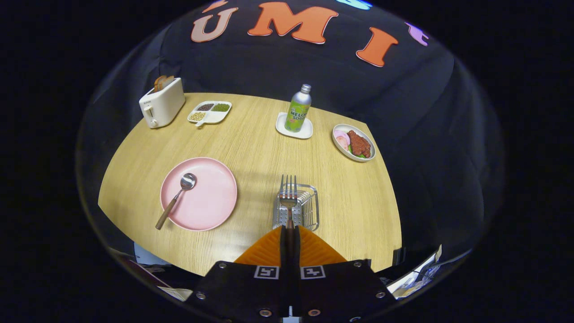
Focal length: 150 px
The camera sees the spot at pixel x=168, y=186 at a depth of 0.27m.
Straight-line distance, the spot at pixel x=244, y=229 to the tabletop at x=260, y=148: 0.27m.
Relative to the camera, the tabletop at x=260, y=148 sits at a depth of 0.43m.
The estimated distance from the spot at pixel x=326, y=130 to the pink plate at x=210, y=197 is 0.48m.
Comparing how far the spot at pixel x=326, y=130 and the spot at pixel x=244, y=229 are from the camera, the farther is the spot at pixel x=326, y=130.
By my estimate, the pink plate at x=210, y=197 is 0.30m from the camera.
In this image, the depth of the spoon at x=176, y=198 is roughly 0.26m.
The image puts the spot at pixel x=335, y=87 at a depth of 0.58m.
